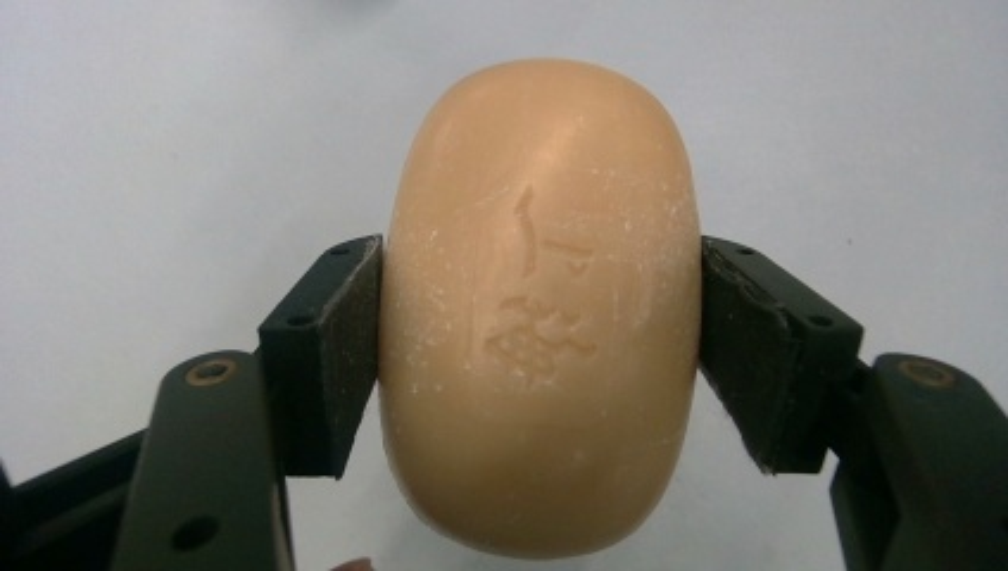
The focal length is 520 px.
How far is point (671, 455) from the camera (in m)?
0.09
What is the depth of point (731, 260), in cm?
9.1
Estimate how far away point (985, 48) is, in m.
0.19
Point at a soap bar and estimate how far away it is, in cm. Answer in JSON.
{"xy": [540, 279], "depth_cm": 7.7}
